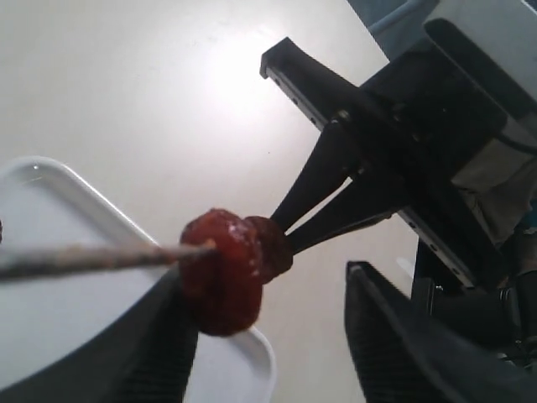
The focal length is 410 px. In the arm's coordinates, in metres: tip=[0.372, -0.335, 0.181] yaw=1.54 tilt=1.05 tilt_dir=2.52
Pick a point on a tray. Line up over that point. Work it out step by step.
Tray: at (51, 207)
Where the gripper would land: (37, 337)
Offset right in the image ≈ -0.008 m (measured parallel to the ground, though from here the point appears right of the landing spot)
Offset up in the image ≈ 0.081 m
Image right, in the arm's axes = (cos(yaw), sin(yaw)) = (cos(1.54), sin(1.54)) = (0.031, 1.000)
Image up, in the arm's axes = (-sin(yaw), cos(yaw)) = (-1.000, 0.031)
Move = offset right * image right + offset up * image up = -0.008 * (0.031, 1.000) + 0.081 * (-1.000, 0.031) = (-0.081, -0.005) m
New position = tip + move = (0.372, -0.335) + (-0.081, -0.005) = (0.291, -0.340) m
Length of the move = sqrt((-0.081)^2 + (-0.005)^2) = 0.081 m
Lined up to begin with (within 0.02 m)? 0.081 >= 0.02, so no
